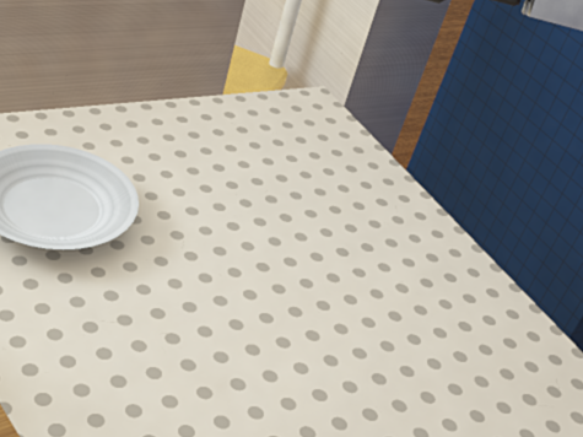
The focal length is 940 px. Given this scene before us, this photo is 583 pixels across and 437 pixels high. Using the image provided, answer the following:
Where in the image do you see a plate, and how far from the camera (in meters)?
(52, 197), 0.828 meters

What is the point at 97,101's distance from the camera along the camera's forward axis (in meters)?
1.250

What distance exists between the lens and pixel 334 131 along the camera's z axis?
1.048 metres

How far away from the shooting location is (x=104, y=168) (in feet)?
2.822

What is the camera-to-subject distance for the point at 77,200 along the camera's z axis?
0.833 metres

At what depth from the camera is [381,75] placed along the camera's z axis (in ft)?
5.712

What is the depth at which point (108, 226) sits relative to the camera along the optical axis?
0.804 metres

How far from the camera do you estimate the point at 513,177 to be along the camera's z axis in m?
1.386

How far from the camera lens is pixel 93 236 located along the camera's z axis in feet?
2.585
